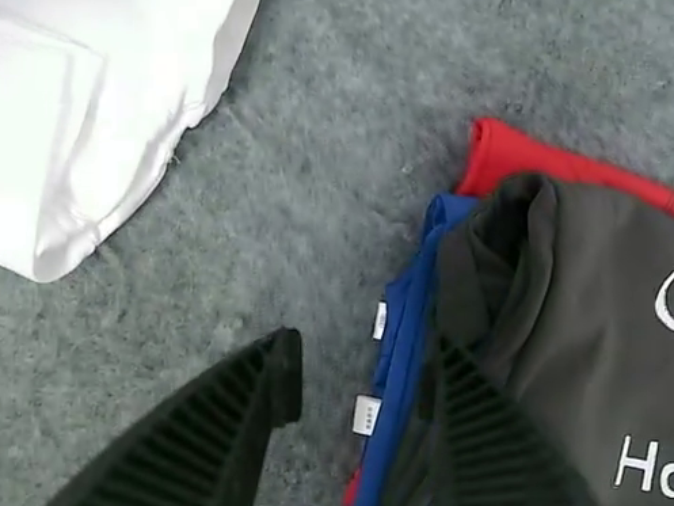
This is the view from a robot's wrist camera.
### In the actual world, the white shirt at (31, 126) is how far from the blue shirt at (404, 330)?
14.2 cm

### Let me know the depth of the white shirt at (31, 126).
20.4 cm

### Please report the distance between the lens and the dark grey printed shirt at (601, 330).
21.5 cm

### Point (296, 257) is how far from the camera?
23.7 cm

